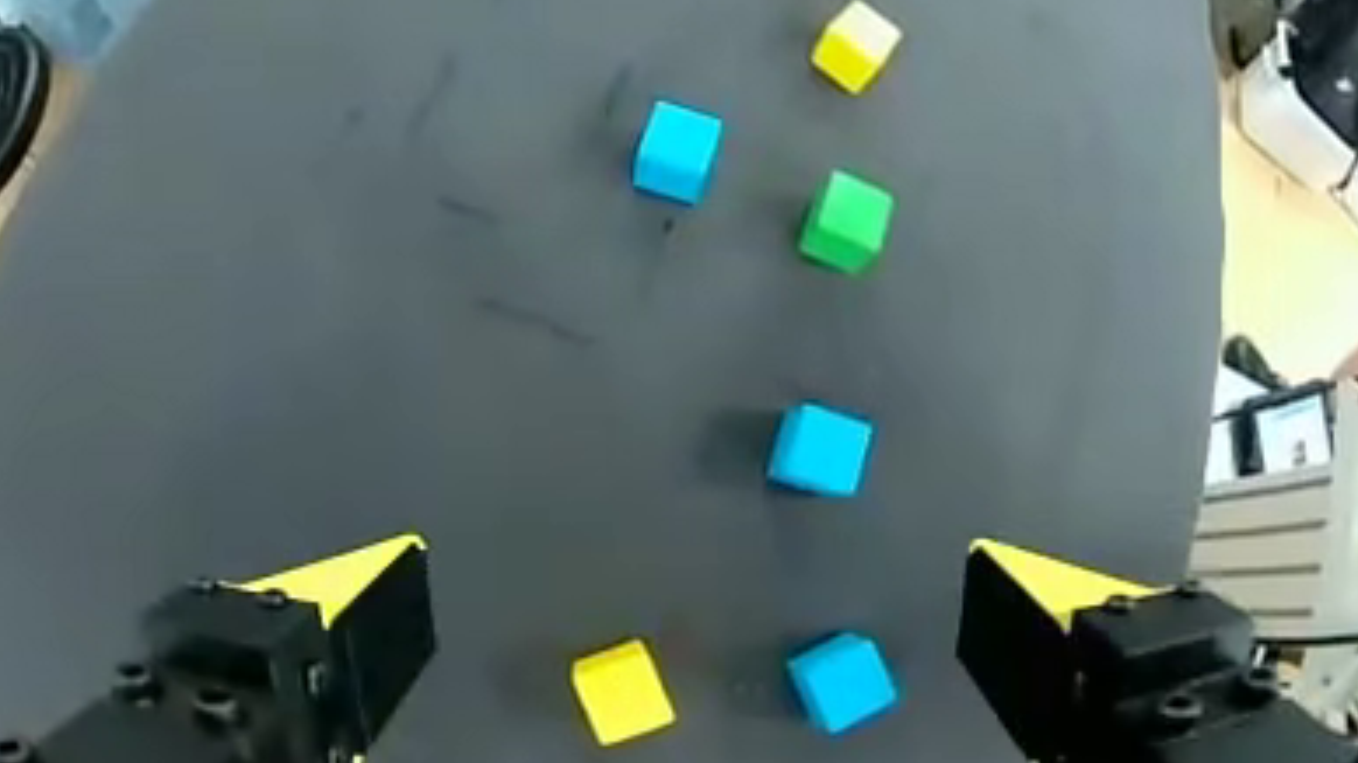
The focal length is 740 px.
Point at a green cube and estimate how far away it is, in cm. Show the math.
Position in the image: (845, 232)
Opposite edges: (831, 263), (866, 183)
Apparent size = √((866 − 831)² + (263 − 183)²) = 87 px
Actual size ≈ 3.9 cm
Depth = focal length × actual size ÷ apparent size = 740 × 3.9 ÷ 87 = 33.2 cm
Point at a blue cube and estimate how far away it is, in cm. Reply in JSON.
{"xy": [845, 684], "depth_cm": 25.2}
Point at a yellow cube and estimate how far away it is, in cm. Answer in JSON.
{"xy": [617, 684], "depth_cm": 24.1}
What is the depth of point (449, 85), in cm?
33.9
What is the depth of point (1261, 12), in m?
1.389
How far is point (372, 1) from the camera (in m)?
0.348
